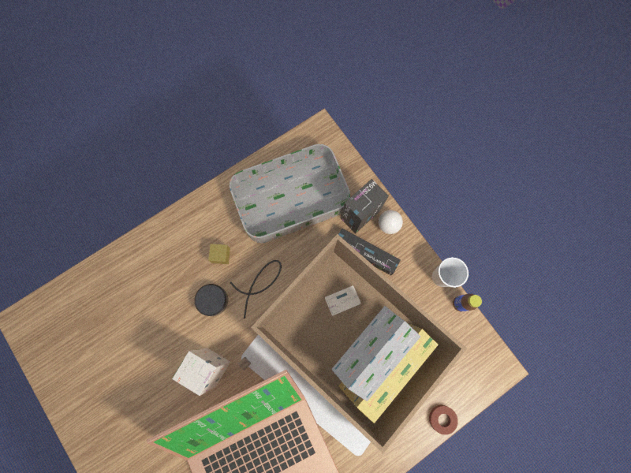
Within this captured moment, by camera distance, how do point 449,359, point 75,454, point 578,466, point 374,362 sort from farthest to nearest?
point 578,466 → point 75,454 → point 449,359 → point 374,362

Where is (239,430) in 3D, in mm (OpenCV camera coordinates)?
(-189, 482, 1056)

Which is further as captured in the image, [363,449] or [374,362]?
[363,449]

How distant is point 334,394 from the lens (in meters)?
1.105

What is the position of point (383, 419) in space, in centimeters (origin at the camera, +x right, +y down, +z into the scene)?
(17.1, 46.1, 106.7)

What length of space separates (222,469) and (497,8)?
8.234ft

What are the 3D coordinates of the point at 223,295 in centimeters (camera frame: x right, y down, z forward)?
(-24.4, 15.6, 112.7)

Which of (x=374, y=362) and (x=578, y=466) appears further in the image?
(x=578, y=466)

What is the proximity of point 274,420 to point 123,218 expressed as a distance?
134.0cm

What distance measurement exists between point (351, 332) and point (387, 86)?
1.487m

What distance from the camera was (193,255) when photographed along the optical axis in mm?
1184

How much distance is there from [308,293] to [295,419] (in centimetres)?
32.3

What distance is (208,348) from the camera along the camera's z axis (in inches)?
44.50

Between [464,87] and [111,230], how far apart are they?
1888 mm

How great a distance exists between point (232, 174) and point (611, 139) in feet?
6.484

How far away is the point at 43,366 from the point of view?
1112mm

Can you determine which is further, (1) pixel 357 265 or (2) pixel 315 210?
(2) pixel 315 210

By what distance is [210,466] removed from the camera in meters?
1.055

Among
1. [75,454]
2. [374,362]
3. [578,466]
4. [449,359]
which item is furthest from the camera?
[578,466]

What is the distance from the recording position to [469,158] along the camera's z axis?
2100mm

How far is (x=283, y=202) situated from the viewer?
1.219 meters

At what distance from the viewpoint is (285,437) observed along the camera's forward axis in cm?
107.3

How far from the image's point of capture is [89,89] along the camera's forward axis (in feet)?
7.037
